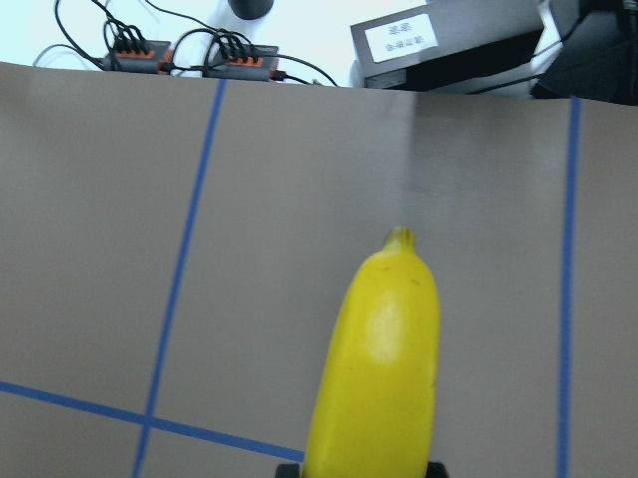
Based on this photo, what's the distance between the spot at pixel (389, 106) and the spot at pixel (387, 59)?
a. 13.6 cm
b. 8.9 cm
b.
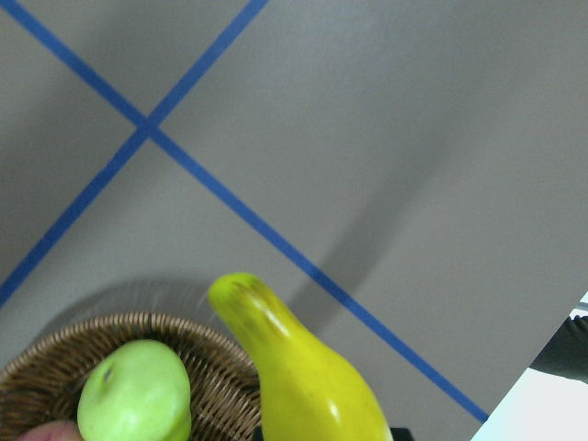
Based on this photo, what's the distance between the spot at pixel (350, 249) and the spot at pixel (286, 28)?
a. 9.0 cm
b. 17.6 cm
b.
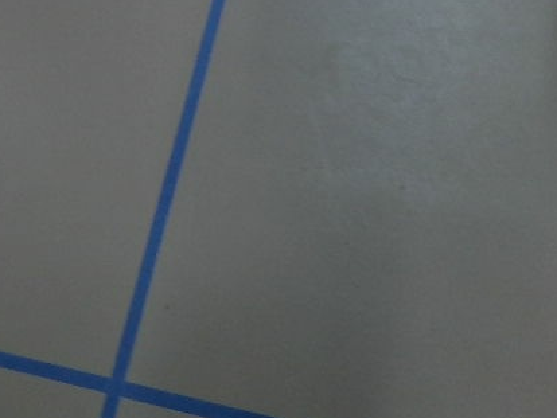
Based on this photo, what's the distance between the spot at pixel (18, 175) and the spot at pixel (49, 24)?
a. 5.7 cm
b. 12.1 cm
b.
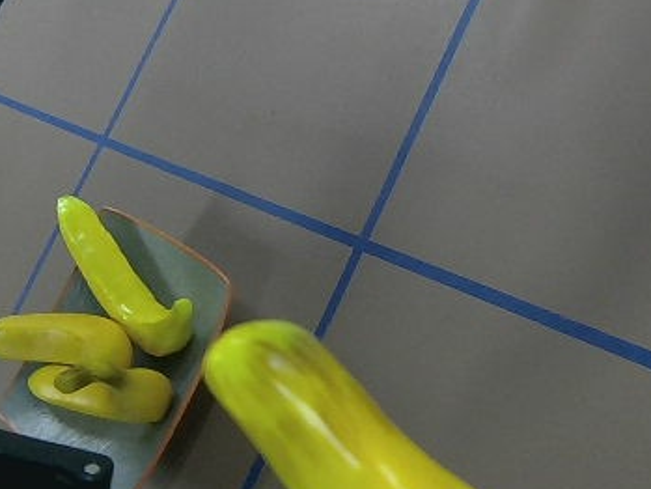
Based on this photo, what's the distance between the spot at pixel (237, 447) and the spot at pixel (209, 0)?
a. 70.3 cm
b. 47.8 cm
b.
